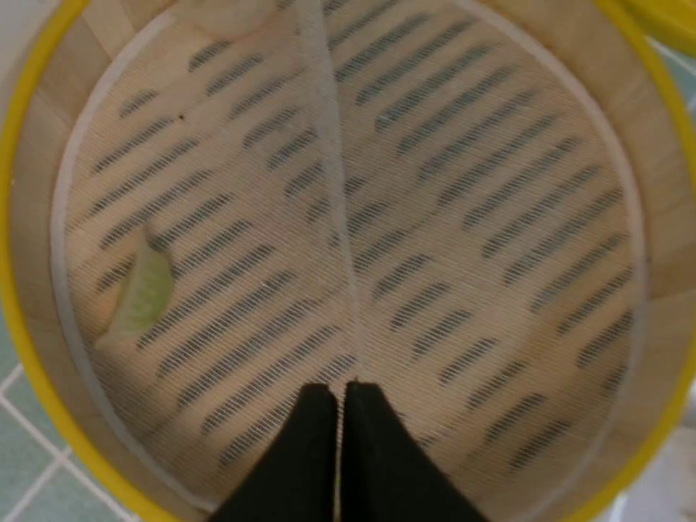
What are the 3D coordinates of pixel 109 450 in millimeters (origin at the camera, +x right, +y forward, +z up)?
(-80, 218, -64)

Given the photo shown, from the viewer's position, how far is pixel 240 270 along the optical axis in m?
0.26

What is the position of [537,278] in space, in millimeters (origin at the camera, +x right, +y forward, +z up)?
(76, 267, -7)

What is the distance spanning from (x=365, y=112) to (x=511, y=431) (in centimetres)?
14.4

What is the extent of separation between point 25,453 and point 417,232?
187 mm

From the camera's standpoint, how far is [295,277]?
26.3 centimetres

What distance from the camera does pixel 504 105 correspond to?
0.29 m

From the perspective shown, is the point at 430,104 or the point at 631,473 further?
the point at 430,104

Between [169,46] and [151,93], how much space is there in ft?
0.07

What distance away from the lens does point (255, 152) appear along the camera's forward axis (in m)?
0.28

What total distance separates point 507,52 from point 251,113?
0.12 metres

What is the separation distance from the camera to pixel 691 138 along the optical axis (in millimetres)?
263

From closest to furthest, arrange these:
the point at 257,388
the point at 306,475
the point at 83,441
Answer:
the point at 306,475, the point at 83,441, the point at 257,388

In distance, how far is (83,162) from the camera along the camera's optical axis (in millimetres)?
264

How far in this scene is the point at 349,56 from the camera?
0.29 metres

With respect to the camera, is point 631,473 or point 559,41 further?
point 559,41

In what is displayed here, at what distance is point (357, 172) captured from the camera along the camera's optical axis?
278 millimetres

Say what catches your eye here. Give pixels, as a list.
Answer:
- pinkish-cream dumpling [230,15]
